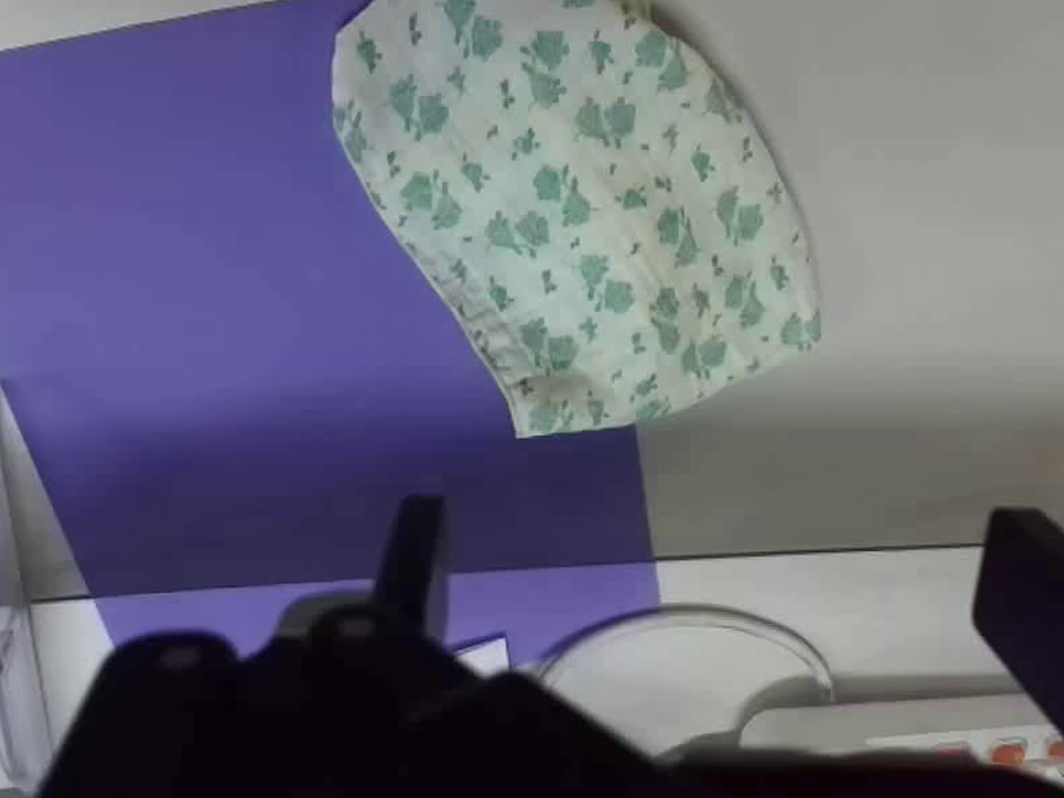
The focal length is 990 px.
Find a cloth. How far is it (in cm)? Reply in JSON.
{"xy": [548, 134], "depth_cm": 38.7}
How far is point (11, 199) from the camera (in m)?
0.372
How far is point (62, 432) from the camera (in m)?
0.410
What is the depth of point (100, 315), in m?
0.396
